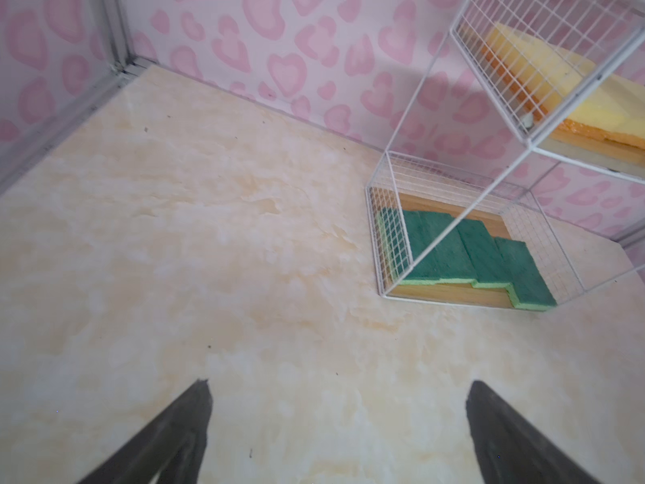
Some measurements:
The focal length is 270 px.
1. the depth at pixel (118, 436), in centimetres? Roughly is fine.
23
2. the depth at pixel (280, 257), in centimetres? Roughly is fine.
36
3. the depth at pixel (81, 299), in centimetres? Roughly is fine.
28
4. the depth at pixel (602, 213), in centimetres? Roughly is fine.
63
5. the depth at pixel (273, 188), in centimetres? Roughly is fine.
42
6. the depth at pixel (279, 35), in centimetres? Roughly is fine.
46
